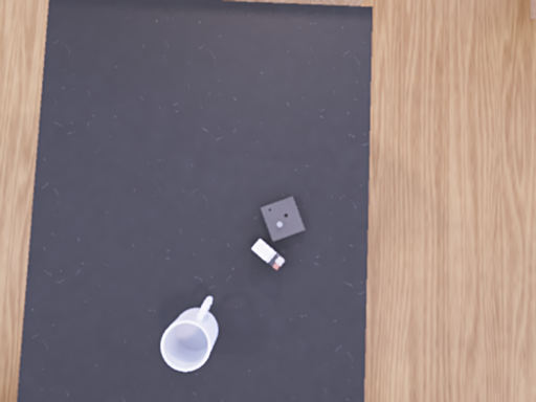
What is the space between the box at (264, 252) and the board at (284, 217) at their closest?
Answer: 1 centimeter
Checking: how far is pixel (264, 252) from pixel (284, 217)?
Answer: 8 centimeters
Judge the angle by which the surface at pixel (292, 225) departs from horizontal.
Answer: 0°
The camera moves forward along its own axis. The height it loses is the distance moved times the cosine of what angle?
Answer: 4°
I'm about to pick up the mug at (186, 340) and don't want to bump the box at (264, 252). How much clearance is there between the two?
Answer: 11 centimeters
